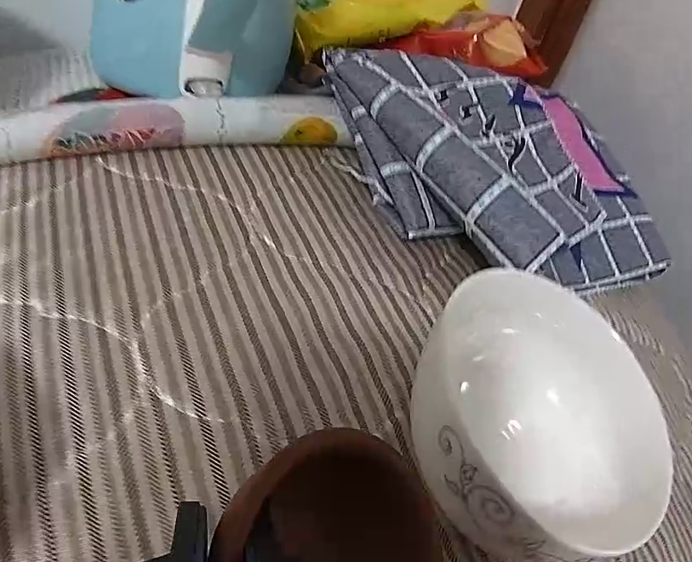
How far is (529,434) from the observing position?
0.223 m

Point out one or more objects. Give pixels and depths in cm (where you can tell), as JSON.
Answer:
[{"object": "folded checked cloth", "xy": [501, 169]}, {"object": "large white bowl", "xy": [544, 416], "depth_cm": 22.2}, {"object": "dark brown bowl", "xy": [348, 535], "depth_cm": 12.9}]

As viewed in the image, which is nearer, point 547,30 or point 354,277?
point 354,277

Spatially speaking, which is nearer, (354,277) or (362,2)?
(354,277)

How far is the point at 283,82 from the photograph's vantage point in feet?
1.297

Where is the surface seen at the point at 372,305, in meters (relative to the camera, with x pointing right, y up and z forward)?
(0.013, -0.012, 0.262)

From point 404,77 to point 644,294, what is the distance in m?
0.265

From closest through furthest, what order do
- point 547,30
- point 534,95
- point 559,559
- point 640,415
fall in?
point 559,559 → point 640,415 → point 534,95 → point 547,30

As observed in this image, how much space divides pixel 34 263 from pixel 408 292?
0.187m

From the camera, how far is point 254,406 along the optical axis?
197mm

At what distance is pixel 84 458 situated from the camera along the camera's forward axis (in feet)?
0.517

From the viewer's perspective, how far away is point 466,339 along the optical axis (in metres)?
0.205

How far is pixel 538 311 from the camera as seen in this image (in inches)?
8.79

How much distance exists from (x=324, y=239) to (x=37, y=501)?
0.194 meters

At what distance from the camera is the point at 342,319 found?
24.7 cm

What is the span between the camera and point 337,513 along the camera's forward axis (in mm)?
129

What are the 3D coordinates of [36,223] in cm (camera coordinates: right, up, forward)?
(-14.9, 3.4, 22.5)

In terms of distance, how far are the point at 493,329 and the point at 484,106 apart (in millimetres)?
202
